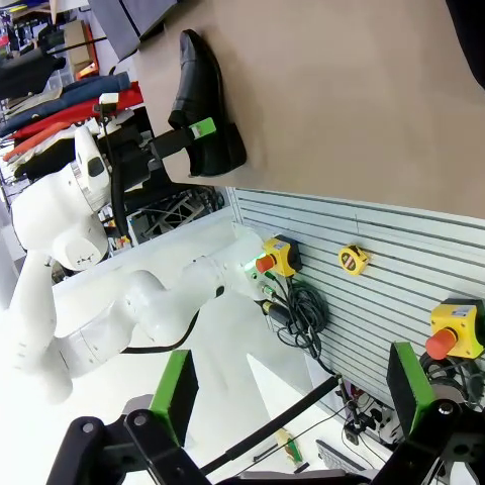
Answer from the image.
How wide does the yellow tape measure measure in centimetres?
6.0cm

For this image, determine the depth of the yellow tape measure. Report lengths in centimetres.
71.0cm

